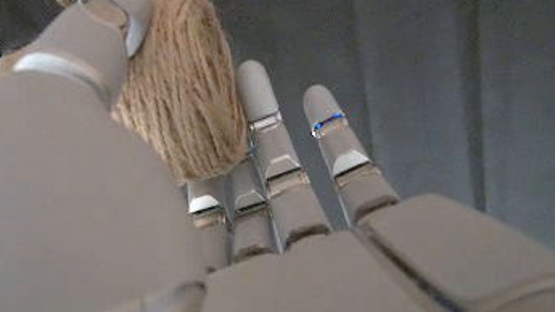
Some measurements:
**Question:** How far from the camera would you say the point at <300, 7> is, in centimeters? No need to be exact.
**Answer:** 41 cm

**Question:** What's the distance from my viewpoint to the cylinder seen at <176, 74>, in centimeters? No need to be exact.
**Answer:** 11 cm

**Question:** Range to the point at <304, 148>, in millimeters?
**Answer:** 431 mm

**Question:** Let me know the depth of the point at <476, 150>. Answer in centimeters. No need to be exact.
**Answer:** 38 cm

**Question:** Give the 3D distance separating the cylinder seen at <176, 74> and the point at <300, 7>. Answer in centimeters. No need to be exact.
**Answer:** 33 cm

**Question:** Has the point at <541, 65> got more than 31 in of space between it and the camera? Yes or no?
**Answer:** no

